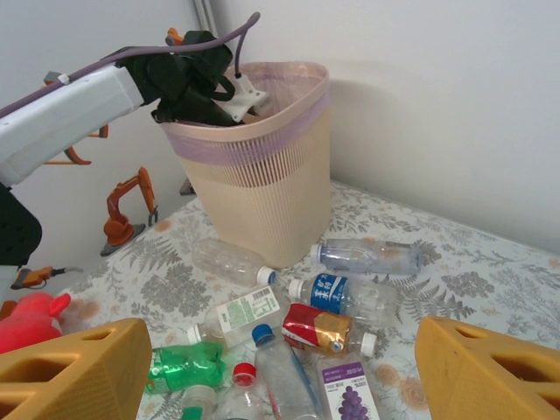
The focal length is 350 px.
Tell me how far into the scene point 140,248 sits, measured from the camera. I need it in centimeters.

76

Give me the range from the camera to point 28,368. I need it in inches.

3

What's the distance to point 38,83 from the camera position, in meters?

0.62

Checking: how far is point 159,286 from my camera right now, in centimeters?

66

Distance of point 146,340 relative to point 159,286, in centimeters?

61

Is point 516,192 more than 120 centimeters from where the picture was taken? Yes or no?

no

